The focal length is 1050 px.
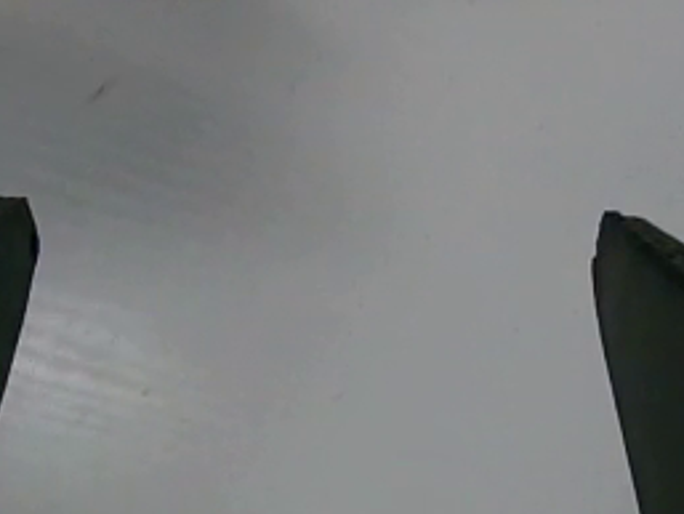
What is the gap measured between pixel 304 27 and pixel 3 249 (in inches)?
5.17

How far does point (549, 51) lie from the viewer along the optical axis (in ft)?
1.00

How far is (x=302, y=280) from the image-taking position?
11.52 inches

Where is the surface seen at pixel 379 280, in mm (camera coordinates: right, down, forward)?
(11, 6, 308)

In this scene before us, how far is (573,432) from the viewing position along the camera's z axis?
1.301ft

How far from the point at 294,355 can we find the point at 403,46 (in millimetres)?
93

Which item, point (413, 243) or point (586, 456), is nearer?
point (413, 243)

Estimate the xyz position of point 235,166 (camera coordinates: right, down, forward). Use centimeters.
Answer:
(-2.7, -2.3, 26.4)

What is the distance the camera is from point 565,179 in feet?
1.09

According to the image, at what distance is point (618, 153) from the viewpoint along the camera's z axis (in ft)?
1.12

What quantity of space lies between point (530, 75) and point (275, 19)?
0.09 m

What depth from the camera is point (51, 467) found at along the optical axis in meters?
0.28

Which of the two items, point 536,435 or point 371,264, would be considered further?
point 536,435

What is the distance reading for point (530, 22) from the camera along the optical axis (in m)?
0.29

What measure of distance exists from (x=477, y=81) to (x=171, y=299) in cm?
10.4

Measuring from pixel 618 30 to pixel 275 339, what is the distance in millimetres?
140

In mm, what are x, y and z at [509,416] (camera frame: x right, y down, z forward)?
(58, 54, 371)

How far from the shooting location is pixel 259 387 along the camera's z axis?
0.989 ft

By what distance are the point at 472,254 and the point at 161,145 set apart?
11.6 centimetres

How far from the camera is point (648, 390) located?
0.410ft
